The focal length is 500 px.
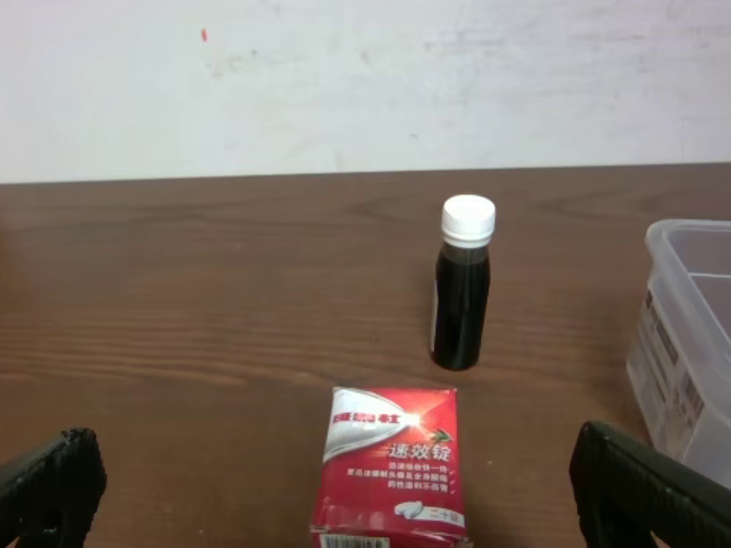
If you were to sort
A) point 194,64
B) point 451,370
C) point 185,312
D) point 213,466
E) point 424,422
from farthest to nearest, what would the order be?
point 194,64, point 185,312, point 451,370, point 213,466, point 424,422

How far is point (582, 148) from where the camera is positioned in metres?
0.588

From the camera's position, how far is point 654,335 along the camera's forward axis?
267 mm

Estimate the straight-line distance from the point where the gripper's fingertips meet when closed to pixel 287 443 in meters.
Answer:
0.210

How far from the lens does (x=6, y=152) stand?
0.607 m

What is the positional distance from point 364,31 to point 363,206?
18.3cm

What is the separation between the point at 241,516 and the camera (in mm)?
253

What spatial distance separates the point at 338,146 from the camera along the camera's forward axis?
59.1 cm

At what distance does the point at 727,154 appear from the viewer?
59.2 cm

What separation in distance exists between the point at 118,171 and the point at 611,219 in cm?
57.8

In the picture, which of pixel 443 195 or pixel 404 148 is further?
pixel 404 148

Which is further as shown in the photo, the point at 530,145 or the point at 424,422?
the point at 530,145

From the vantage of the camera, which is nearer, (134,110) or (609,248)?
(609,248)

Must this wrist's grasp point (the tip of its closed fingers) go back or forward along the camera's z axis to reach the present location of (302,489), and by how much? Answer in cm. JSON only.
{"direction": "forward", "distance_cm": 17.2}

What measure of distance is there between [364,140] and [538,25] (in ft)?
0.701

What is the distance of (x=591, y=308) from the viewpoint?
0.387 meters

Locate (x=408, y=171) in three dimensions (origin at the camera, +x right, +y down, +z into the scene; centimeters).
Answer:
(5.1, -12.5, 61.0)

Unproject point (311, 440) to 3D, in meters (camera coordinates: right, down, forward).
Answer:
(-0.033, 0.099, 0.291)

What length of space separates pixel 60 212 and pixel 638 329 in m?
0.594

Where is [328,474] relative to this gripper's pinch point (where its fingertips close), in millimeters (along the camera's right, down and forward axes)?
(-9, 61, 139)

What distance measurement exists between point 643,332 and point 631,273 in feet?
0.528

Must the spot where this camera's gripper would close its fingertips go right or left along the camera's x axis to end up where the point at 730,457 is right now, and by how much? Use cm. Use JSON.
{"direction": "right", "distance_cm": 16.3}

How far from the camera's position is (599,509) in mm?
89

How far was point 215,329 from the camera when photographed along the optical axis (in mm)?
378

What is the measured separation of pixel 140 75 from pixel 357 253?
339 millimetres

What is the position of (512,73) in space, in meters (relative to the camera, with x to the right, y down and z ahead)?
(0.156, -0.215, 0.544)

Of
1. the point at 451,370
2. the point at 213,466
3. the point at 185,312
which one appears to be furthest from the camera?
the point at 185,312
